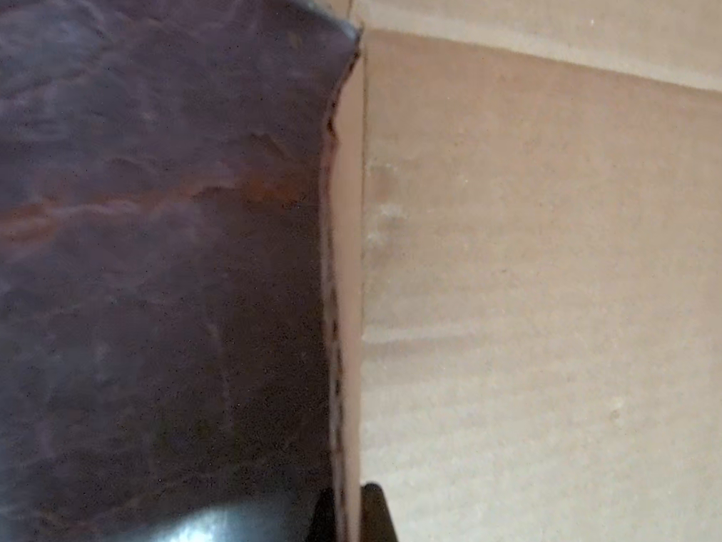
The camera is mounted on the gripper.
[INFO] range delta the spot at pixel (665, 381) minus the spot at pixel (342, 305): 0.055 m
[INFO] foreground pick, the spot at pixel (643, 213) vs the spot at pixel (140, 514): the spot at pixel (140, 514)
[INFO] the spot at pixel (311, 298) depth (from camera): 0.104 m
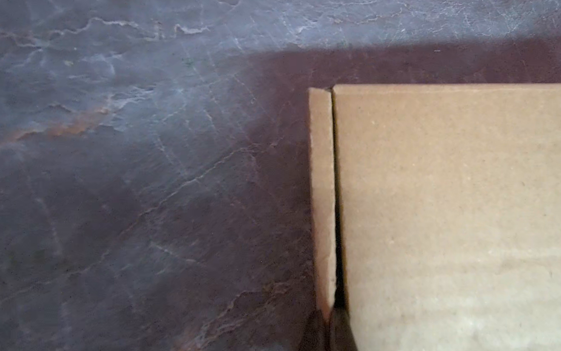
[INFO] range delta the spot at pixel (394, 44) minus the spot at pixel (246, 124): 0.038 m
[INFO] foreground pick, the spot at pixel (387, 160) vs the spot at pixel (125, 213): the spot at pixel (387, 160)
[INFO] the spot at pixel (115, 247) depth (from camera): 0.130 m
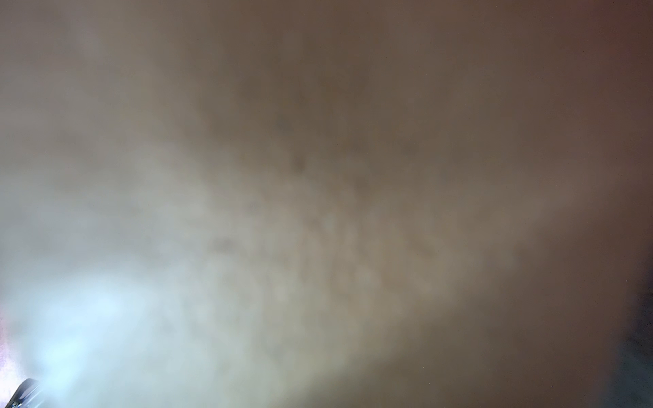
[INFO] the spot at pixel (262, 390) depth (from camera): 0.035 m
